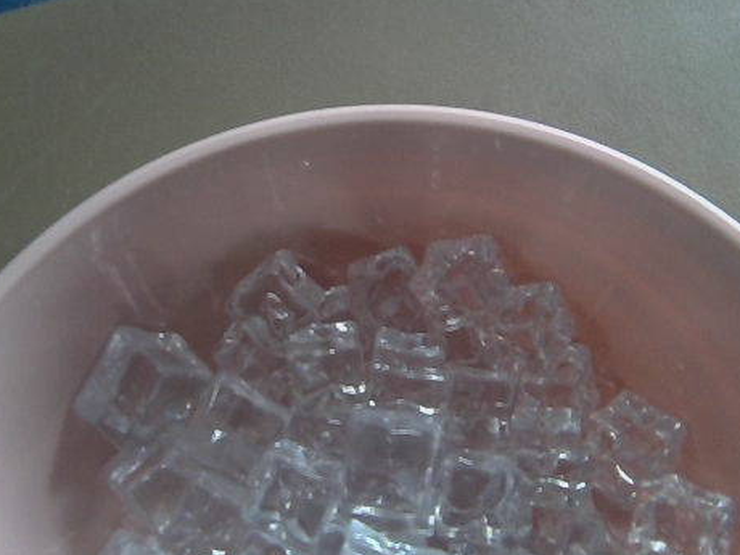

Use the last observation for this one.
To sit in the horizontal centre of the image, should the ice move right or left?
right

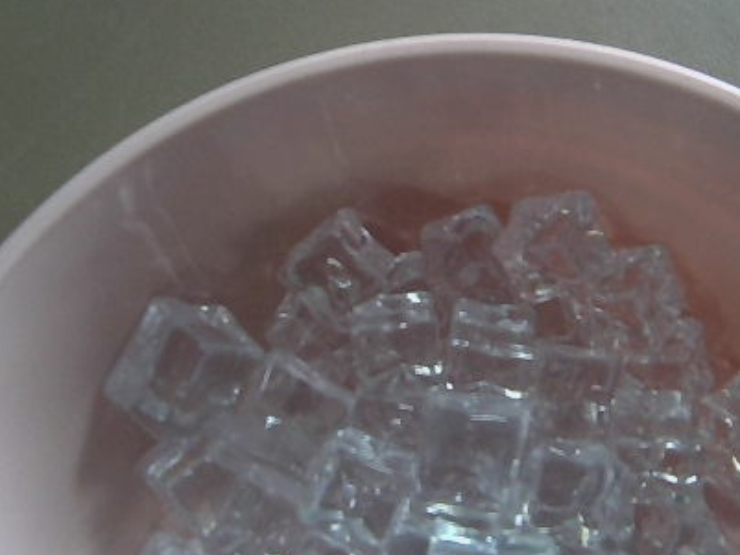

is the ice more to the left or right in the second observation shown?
left

